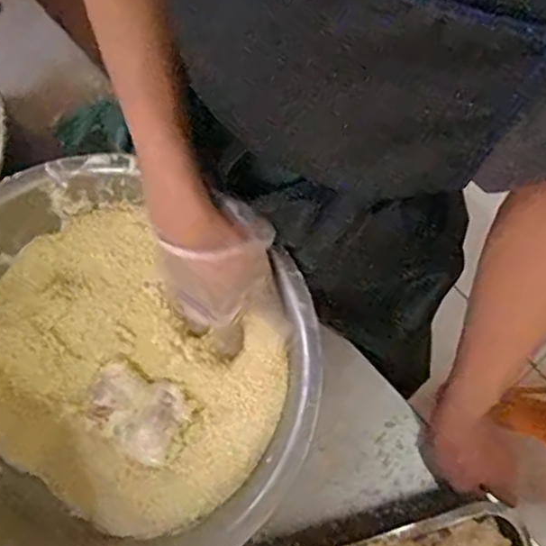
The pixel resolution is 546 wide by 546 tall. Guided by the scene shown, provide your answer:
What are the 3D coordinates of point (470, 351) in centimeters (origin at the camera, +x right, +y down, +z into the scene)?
(16.6, 6.6, 55.6)

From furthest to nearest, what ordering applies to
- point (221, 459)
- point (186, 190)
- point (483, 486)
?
point (483, 486) → point (221, 459) → point (186, 190)

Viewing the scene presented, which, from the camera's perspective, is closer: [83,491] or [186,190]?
[186,190]

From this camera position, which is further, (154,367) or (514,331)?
(154,367)

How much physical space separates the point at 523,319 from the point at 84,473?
0.391m

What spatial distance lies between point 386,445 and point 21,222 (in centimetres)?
40.7

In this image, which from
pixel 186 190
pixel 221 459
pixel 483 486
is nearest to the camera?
pixel 186 190

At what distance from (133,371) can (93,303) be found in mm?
77

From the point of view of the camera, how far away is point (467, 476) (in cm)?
61.4

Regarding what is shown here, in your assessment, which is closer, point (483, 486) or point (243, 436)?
point (243, 436)

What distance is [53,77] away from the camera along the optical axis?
0.747 meters

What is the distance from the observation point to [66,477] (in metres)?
0.560

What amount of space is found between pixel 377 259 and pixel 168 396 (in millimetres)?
219

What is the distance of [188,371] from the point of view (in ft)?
1.821

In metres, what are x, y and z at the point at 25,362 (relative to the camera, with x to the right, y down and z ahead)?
(-0.235, 0.084, 0.572)

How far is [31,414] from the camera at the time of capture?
0.572 metres

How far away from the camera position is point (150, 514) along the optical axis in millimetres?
532

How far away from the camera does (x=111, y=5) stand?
0.405m

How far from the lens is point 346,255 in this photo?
0.518m

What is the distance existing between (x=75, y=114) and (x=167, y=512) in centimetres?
40.7

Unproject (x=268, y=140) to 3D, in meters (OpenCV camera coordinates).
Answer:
(-0.005, -0.095, 0.438)

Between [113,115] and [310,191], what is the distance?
11.25 inches

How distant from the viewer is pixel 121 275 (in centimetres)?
58.1
